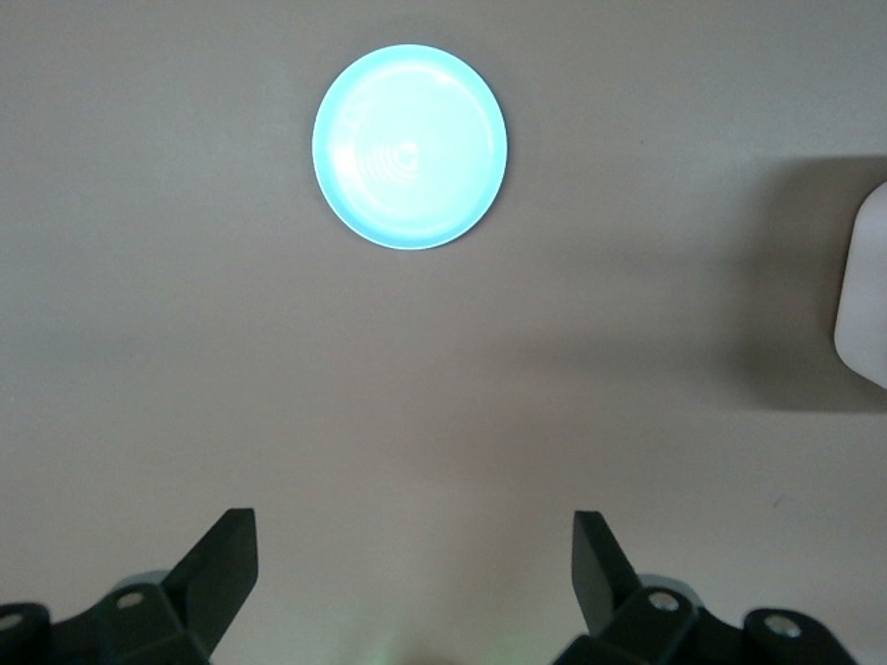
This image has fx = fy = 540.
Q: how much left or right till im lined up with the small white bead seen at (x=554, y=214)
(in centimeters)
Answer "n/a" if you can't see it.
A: n/a
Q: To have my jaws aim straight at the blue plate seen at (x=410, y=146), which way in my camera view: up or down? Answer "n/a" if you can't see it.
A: Up
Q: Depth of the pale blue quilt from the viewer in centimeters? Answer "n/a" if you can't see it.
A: n/a
